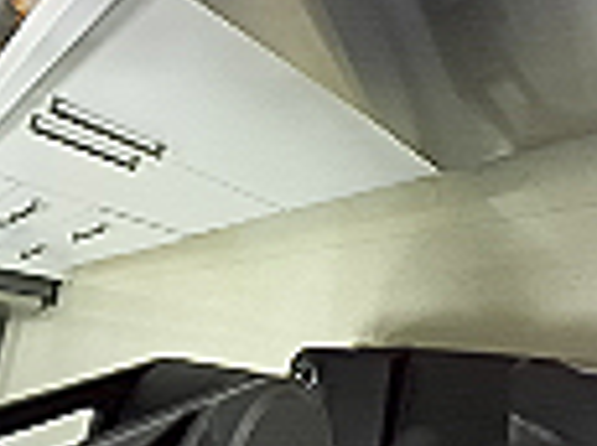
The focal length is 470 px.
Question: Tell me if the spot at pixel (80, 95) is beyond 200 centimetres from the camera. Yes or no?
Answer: No.

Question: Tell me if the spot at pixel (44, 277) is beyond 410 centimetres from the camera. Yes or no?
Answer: No.

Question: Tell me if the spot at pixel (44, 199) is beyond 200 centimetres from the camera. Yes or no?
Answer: No.

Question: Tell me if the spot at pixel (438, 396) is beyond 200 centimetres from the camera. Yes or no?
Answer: No.

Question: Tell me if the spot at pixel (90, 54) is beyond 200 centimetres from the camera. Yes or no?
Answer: No.

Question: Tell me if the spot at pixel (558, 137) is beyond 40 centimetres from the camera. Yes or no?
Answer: Yes.

